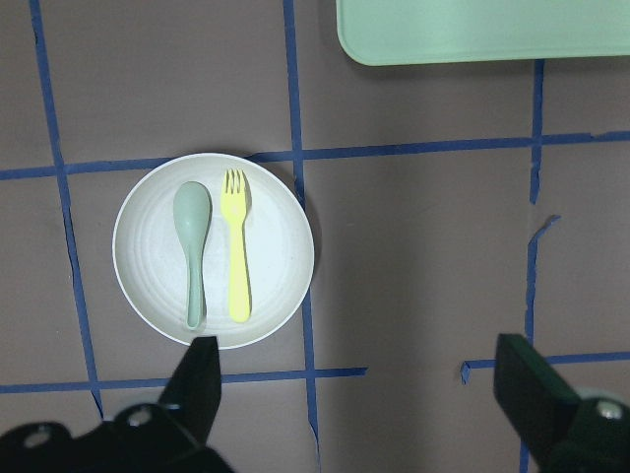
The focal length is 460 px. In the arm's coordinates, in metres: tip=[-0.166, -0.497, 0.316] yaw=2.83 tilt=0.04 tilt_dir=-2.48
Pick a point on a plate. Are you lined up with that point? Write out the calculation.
Plate: at (276, 246)
Spot straight below the gripper: (333, 219)
Offset right in the picture ≈ -0.060 m
Offset up in the picture ≈ -0.028 m
Picture right, in the arm's axes = (cos(yaw), sin(yaw)) = (cos(2.83), sin(2.83)) = (-0.952, 0.307)
Picture up, in the arm's axes = (-sin(yaw), cos(yaw)) = (-0.307, -0.952)
Move = offset right × picture right + offset up × picture up = -0.060 × (-0.952, 0.307) + (-0.028) × (-0.307, -0.952) = (0.066, 0.008) m
Goal = tip + move = (-0.166, -0.497) + (0.066, 0.008) = (-0.100, -0.489) m
Distance to move = √(0.066² + 0.008²) = 0.066 m
Lined up (within 0.02 m)? 0.066 ≥ 0.02, so no
